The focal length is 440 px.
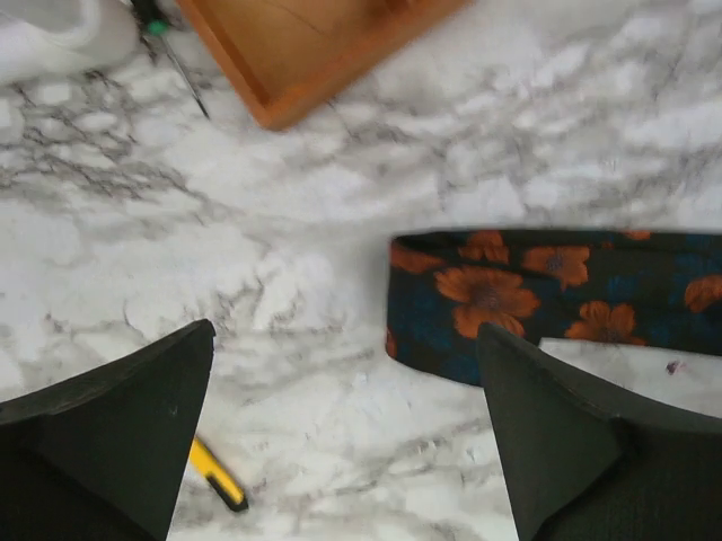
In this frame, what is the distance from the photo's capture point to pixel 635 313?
278mm

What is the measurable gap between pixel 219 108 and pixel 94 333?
165mm

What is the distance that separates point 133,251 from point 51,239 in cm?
5.1

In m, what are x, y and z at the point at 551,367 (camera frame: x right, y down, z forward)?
(0.042, 0.021, 0.100)

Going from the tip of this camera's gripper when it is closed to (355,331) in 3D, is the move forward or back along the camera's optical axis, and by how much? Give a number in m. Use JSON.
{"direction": "forward", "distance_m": 0.139}

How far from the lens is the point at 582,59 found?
0.832 ft

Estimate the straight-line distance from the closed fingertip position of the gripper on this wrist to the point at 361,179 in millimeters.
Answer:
140

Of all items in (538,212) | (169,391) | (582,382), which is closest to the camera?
(582,382)

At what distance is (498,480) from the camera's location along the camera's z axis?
0.316 m

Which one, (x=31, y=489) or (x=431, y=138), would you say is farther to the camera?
(x=431, y=138)

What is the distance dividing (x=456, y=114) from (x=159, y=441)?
228mm

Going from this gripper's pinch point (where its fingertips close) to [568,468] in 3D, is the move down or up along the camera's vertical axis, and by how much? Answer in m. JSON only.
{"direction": "down", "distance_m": 0.018}

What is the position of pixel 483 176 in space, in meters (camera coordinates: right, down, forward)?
(0.072, -0.060, 0.267)

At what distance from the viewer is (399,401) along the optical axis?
0.300 meters

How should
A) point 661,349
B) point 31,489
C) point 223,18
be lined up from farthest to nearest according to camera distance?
point 661,349, point 223,18, point 31,489

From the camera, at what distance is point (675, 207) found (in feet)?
0.899

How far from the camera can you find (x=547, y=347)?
293 mm

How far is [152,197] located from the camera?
26.6 cm

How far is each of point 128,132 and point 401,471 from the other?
0.283 metres

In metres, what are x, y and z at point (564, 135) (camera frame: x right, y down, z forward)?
(0.120, -0.084, 0.263)

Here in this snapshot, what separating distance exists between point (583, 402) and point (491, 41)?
23.4cm

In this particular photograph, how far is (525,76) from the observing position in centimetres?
25.5

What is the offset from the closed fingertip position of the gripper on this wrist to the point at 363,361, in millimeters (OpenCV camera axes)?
(6, 38, 144)

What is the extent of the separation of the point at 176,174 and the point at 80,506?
0.219 metres

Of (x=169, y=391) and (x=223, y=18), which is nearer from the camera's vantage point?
(x=169, y=391)

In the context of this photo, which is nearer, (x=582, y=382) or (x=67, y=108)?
(x=582, y=382)

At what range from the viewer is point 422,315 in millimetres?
237
